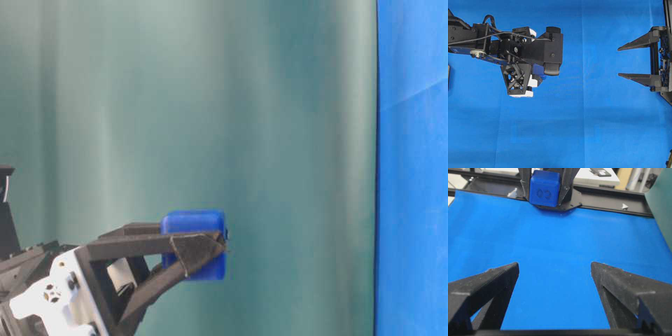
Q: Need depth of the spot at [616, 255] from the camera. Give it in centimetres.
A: about 61.6cm
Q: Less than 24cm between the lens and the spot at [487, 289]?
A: yes
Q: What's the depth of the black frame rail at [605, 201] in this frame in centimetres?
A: about 82.9cm
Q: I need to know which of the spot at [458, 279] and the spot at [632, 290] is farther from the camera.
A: the spot at [458, 279]
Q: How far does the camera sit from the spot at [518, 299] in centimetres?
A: about 46.5cm
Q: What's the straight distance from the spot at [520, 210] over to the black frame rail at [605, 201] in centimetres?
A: about 31.9cm
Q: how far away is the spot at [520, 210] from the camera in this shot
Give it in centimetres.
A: about 70.7cm
